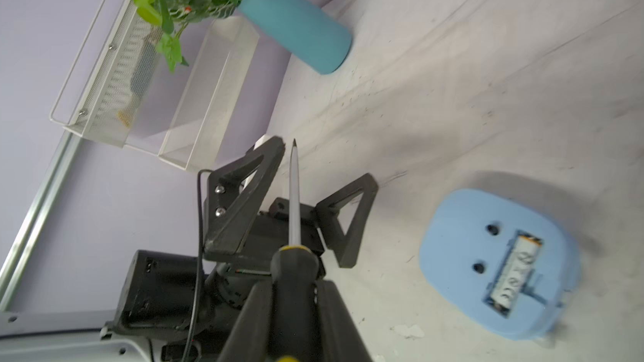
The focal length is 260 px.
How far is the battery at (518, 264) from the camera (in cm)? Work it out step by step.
Physical size ≈ 5.5 cm
Edge pixels: (497, 309), (532, 236)
Size in pixels = √((532 − 497)² + (309 − 236)²) = 81 px
Distance = focal length × physical size ÷ size in pixels = 260 × 5.5 ÷ 81 = 17.7 cm
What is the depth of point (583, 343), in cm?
17.3
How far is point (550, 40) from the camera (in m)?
0.24
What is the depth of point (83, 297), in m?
0.56
